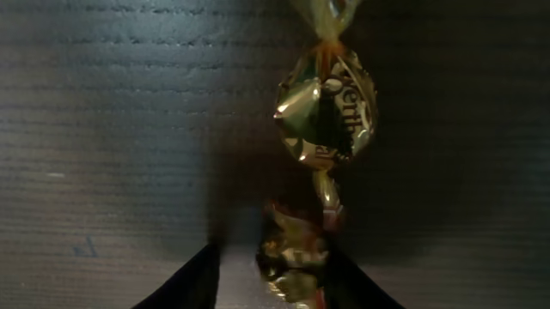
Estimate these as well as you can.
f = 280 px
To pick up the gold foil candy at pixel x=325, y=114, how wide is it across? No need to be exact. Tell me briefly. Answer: About 2 cm across.
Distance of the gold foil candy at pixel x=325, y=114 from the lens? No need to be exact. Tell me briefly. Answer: That's 5 cm.
